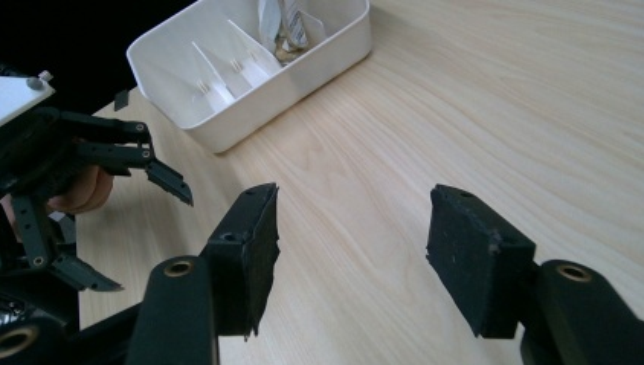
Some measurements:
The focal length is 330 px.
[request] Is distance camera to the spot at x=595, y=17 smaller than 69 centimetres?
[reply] Yep.
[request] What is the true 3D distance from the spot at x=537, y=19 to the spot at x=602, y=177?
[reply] About 18.5 centimetres.
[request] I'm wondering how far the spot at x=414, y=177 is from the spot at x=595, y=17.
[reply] 22.6 centimetres or so.
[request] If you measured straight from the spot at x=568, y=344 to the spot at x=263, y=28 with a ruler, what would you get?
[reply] It comes to 35.8 centimetres.
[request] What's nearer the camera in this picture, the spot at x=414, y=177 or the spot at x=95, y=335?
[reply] Going with the spot at x=95, y=335.
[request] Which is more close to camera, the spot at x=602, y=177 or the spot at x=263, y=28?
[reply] The closer one is the spot at x=602, y=177.
